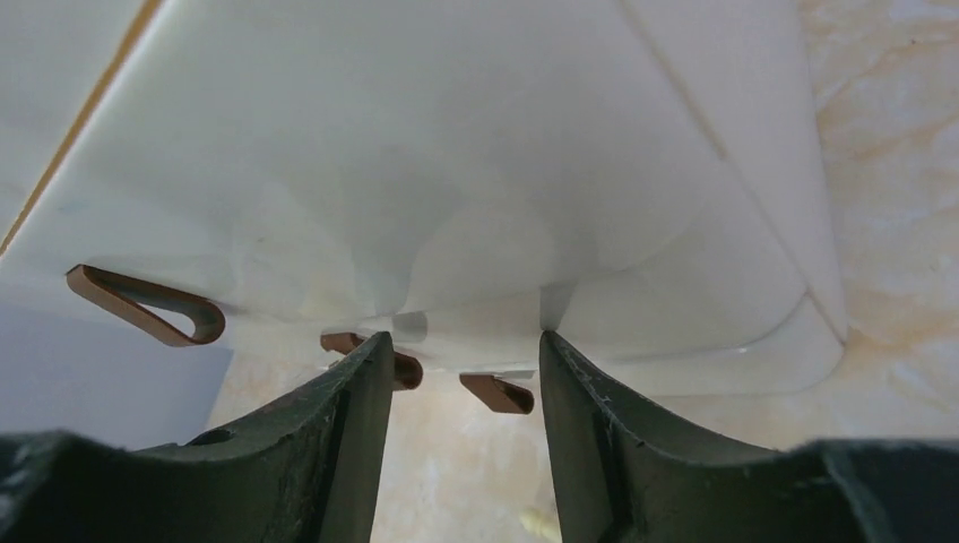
State whether the brown handle at pixel (114, 291) appears left or right of the gripper.
left
From the camera, how far is the brown handle at pixel (114, 291) (inches)? Leave out the unit.
5.2
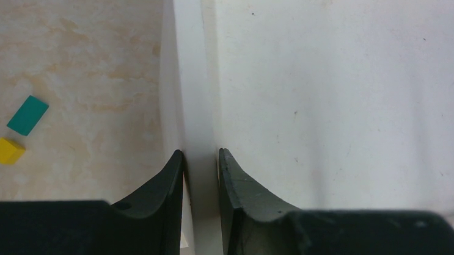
State whether the yellow brick at pixel (7, 151) appears left or right of the gripper.
left
From the camera, how far is the green brick at pixel (30, 112) (inches)? Leave out the unit.
13.9
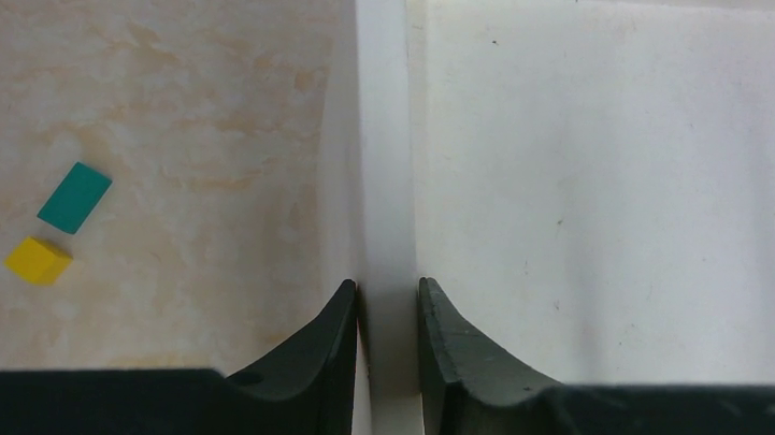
State whether the green brick at pixel (80, 191) appears left or right of the gripper.
left
From the camera, how far is the green brick at pixel (80, 191) (inches)? Leave out the unit.
13.7
